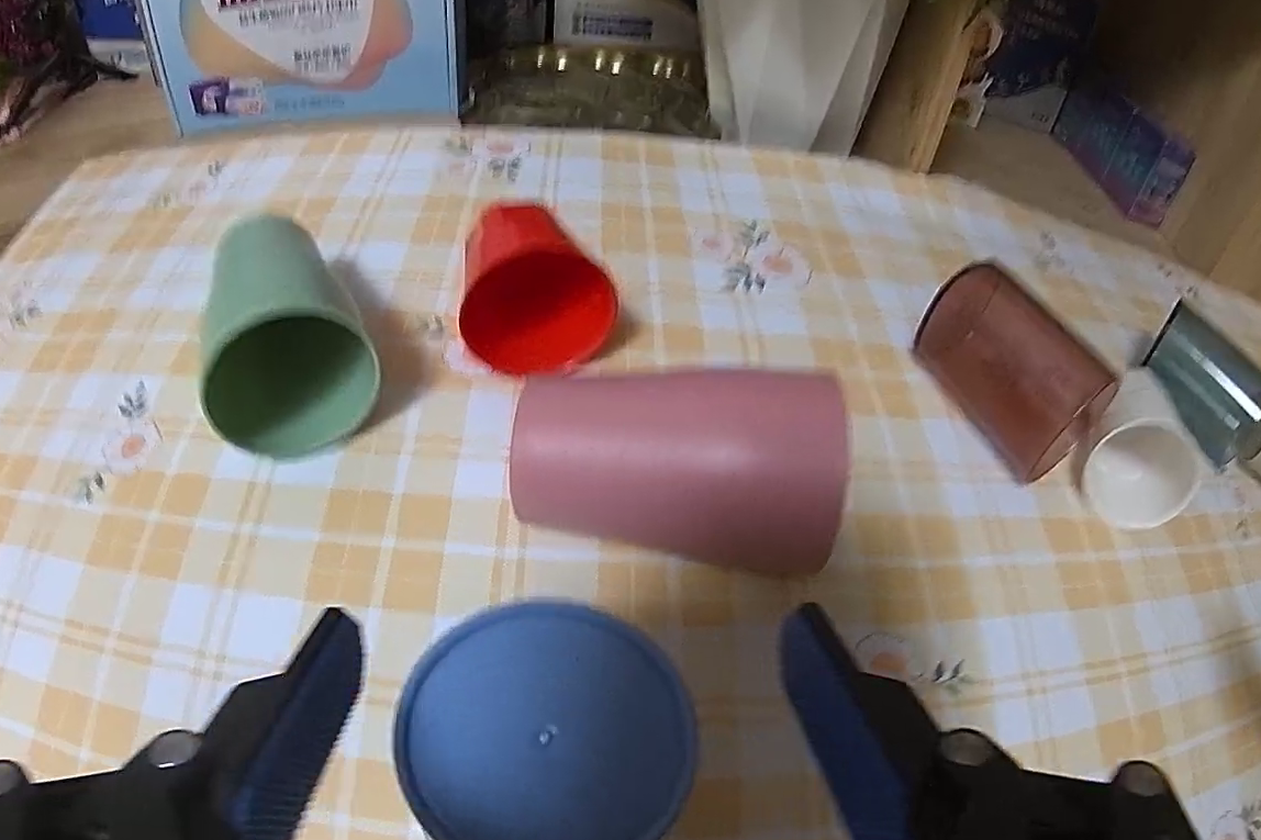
Input: To make space for a caption beside the pink cup near (703, 463), away from the green cup near (288, 360), should the image be padded on the left or right edge?
Output: Right.
Input: Once the picture is rotated 180 degrees, which would have the larger top-origin y pixel value, the red cup near (538, 305) or the pink cup near (703, 463)?
Output: The red cup.
Input: If I tell a helper to swap the green cup near (288, 360) with the red cup near (538, 305), in which direction would they carry the red cup near (538, 305) across the image, left or right?
Output: Left.
Input: Moving the pink cup near (703, 463) and the red cup near (538, 305) only sideways so that one eclipses the other as seen from the camera, which gets eclipsed, the red cup near (538, 305) or the pink cup near (703, 463)?
Output: The red cup.
